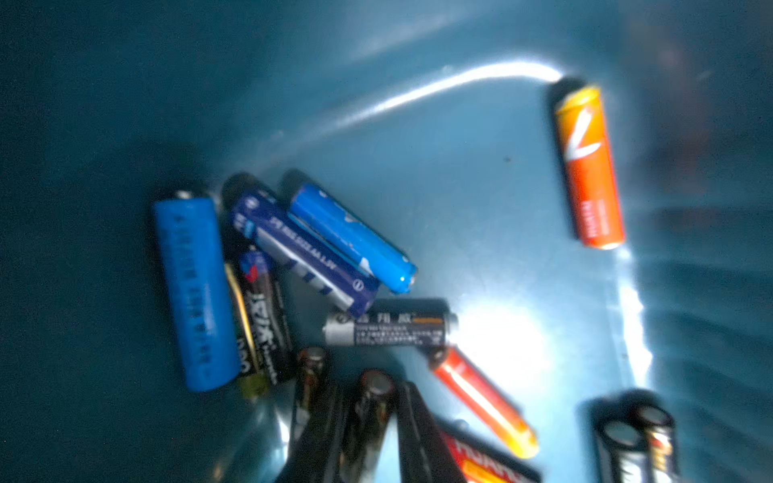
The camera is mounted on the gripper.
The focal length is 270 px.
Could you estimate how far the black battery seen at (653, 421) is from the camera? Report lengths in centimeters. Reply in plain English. The black battery seen at (653, 421) sits 8.9 cm from the camera.
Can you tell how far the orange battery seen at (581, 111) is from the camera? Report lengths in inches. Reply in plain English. In camera coordinates, the orange battery seen at (581, 111) has a depth of 2.9 in.
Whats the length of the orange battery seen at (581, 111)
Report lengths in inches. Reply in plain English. The estimate for the length of the orange battery seen at (581, 111) is 1.7 in.
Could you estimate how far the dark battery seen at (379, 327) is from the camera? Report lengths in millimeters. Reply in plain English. Seen from the camera, the dark battery seen at (379, 327) lies at a depth of 87 mm.
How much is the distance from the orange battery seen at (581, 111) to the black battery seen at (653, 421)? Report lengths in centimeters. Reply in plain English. The estimated distance from the black battery seen at (653, 421) to the orange battery seen at (581, 111) is 9.7 cm.
